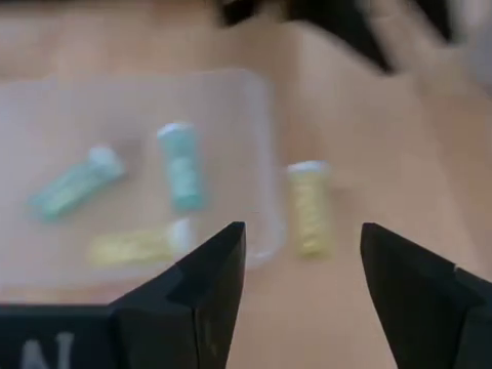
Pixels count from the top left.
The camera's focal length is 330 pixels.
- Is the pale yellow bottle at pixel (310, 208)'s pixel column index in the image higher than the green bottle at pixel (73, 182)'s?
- Yes.
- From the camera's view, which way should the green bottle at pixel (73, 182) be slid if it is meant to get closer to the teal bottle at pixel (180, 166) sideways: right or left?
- Right.
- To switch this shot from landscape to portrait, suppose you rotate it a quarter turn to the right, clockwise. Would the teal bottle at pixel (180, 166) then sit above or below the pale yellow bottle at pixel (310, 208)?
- Above.
